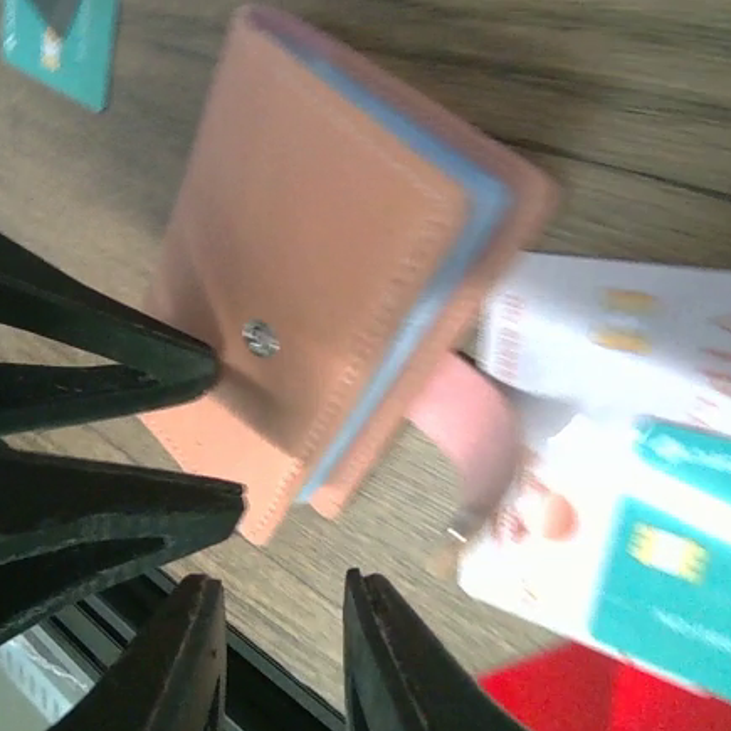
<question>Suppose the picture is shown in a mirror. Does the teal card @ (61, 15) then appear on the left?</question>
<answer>no</answer>
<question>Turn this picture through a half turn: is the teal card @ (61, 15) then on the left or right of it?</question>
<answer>right</answer>
